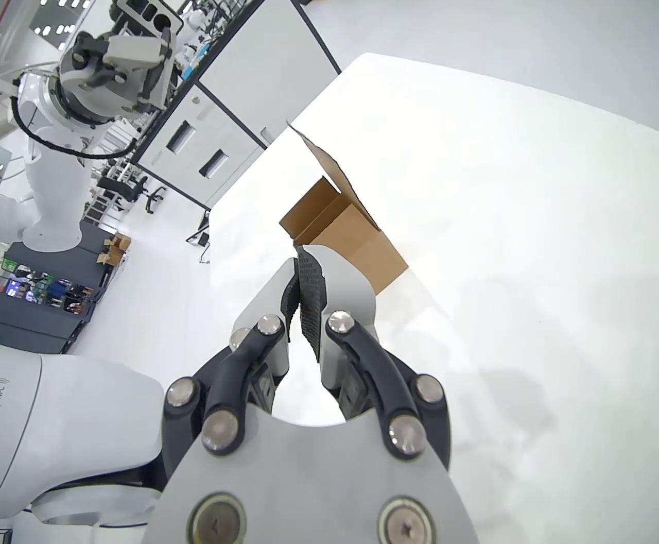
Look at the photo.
How far does the camera sit from point <155, 246> (inches)? Digits only.
126.9
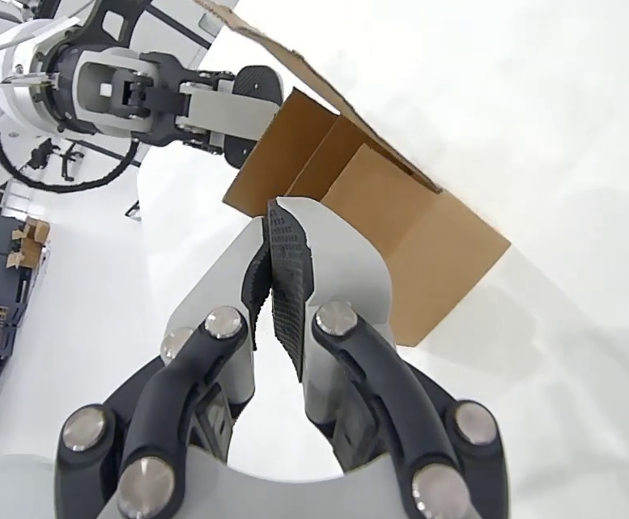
How far does the camera sit from point <45, 427> (inches)? Digits only.
106.8
